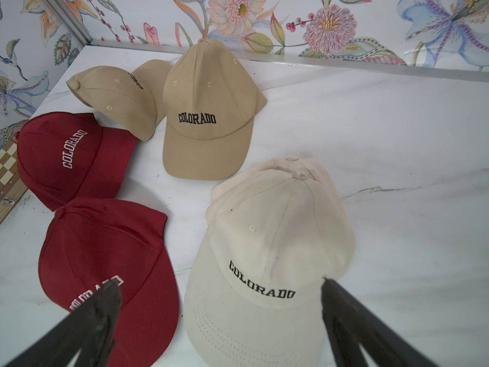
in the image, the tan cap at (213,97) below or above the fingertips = above
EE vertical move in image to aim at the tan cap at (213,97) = up
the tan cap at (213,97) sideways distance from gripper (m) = left 0.014
